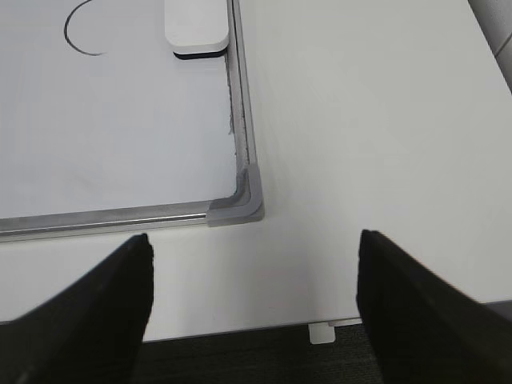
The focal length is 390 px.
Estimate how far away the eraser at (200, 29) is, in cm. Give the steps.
True size: about 6.0 cm
Opposite edges: (165, 29), (228, 29)
Size in pixels = 228 - 165 = 63 px
Depth = focal length * true size / size in pixels = 390 * 6.0 / 63 = 37.1 cm
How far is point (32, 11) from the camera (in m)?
0.418
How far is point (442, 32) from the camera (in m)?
0.408
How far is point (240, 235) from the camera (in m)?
0.318
